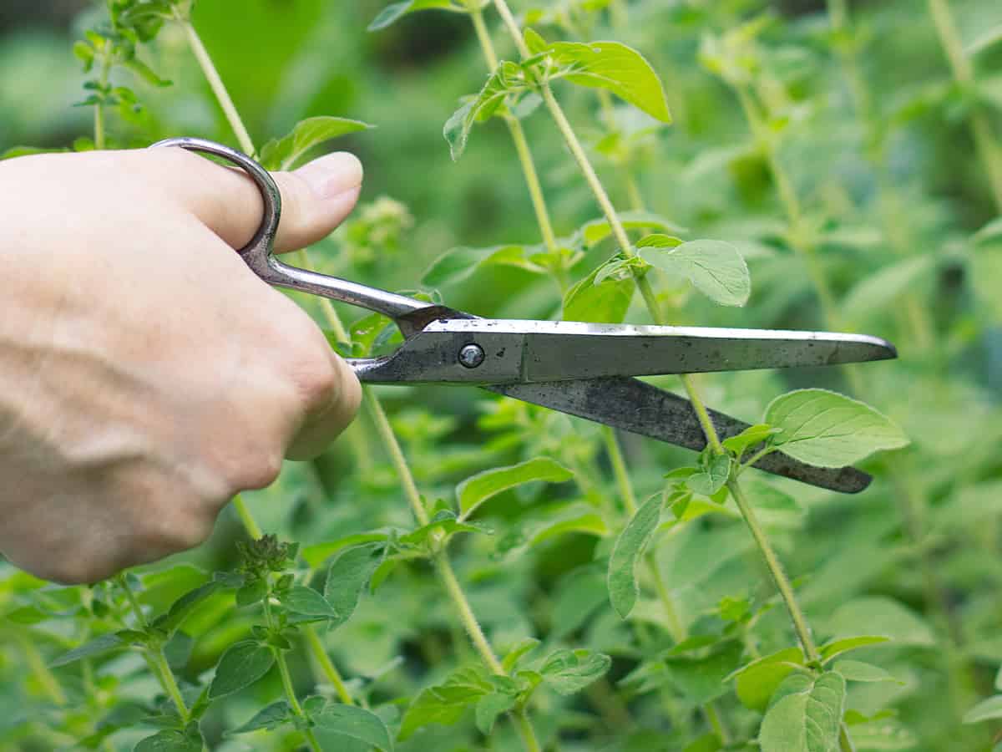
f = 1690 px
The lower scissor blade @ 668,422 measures 0.011m across.
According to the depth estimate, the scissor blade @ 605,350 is 0.395m from the camera.
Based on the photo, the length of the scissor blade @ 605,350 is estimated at 0.126m.
